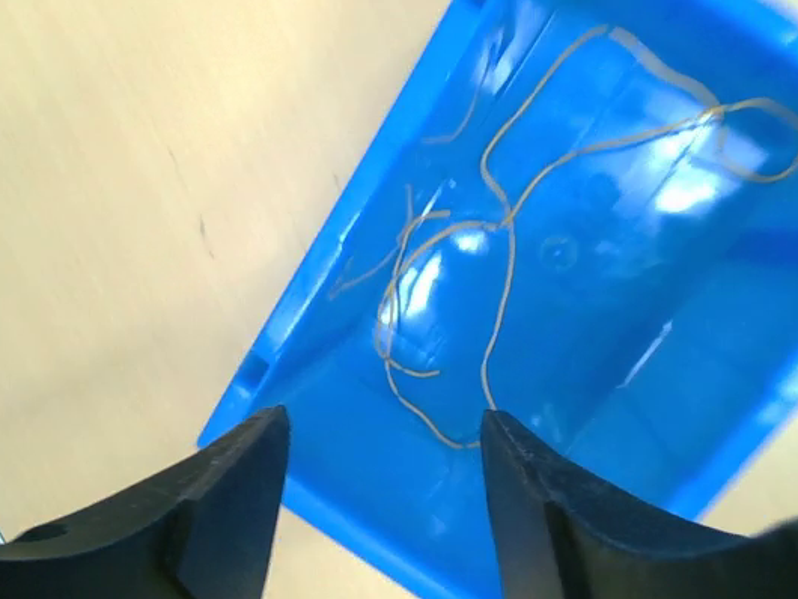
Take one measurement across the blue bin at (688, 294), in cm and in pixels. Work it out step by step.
True size ≈ 15.2 cm
Edge pixels: (363, 160), (791, 410)
Apparent size = √((791 - 363)² + (410 - 160)²) = 496 px
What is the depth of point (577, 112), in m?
0.269
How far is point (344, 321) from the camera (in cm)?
27.1
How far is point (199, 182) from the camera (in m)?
0.308
